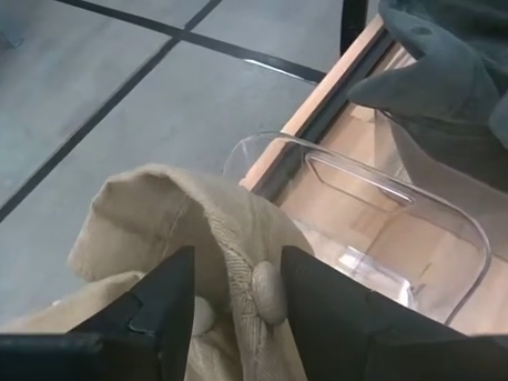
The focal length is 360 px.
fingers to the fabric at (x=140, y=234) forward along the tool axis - 54 millimeters
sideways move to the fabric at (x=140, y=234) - left 41 millimeters
